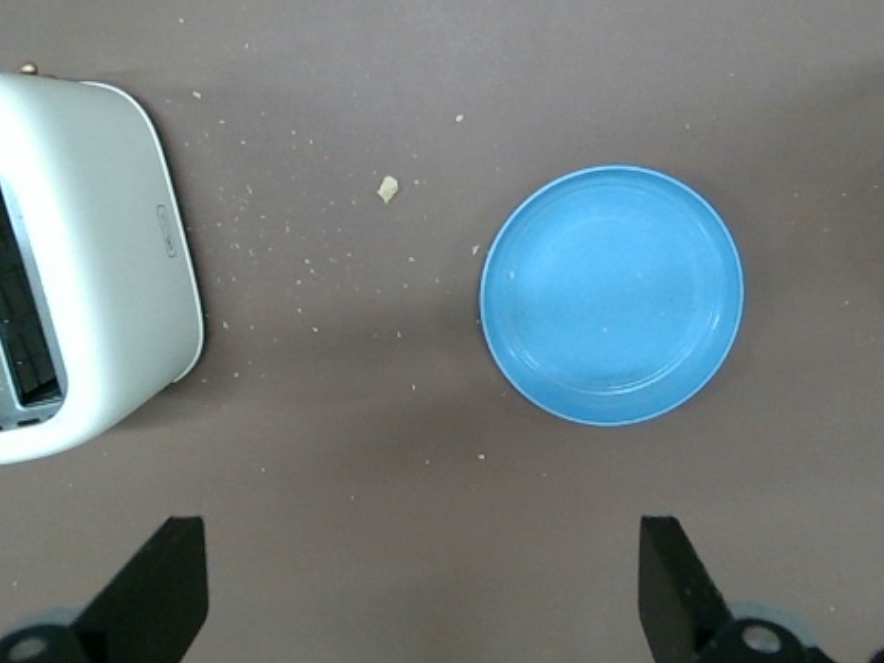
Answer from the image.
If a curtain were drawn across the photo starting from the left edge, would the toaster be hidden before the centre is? yes
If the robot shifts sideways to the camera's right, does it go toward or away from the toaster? away from
